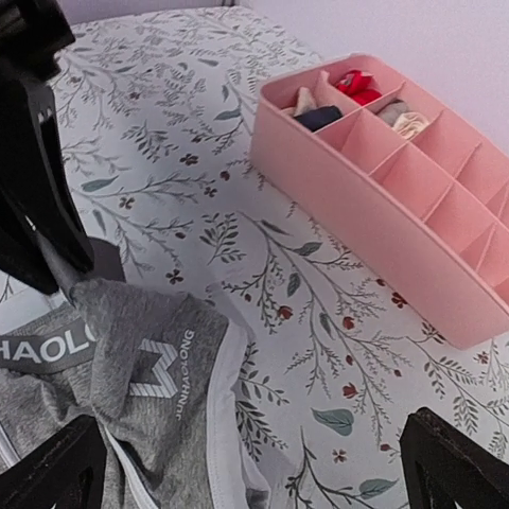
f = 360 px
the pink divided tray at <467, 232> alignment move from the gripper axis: 22.1 cm right, then 3.2 cm down
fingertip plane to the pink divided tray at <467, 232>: 23.5 cm
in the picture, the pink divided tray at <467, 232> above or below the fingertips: above
